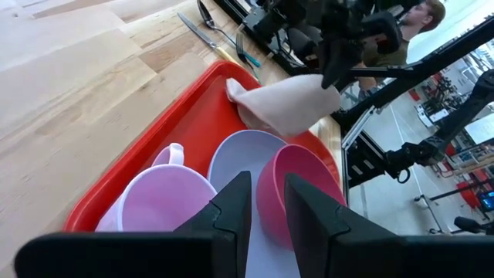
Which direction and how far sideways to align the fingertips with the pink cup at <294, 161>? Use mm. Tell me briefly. 58mm right or so.
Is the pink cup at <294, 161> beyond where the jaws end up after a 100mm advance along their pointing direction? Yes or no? yes
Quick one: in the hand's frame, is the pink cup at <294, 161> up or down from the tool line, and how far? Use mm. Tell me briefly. Move the gripper 102mm down.
